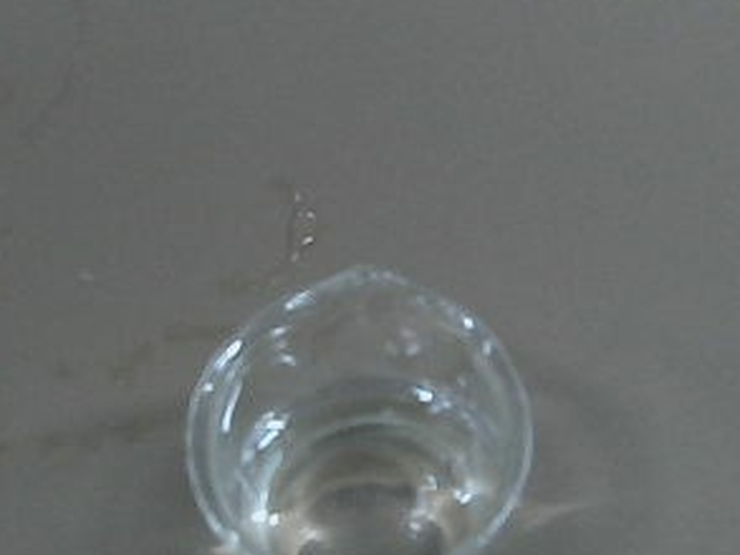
- Kindly provide the distance between the surface at x=316, y=235 and the surface at x=592, y=268. [inches] Leave out the unit.
= 2.3
- Can you tell how far the surface at x=188, y=356 is from the camera? [inches] Leave out the unit.
= 9.5
- Does the gap between the lens and the surface at x=476, y=369 exceed 5.7 in? True or false?
= true
- Has the surface at x=316, y=235 got more than 6 in of space between it and the camera? True or false?
= true
- From the camera, how far is the surface at x=592, y=268? [inches] Leave out the unit.
= 9.8
- Could you estimate how far the surface at x=632, y=384 is from the camera? [inches] Leave out the unit.
= 9.2
- For this image, determine the depth of the surface at x=430, y=286. [inches] Leave out the unit.
= 9.8
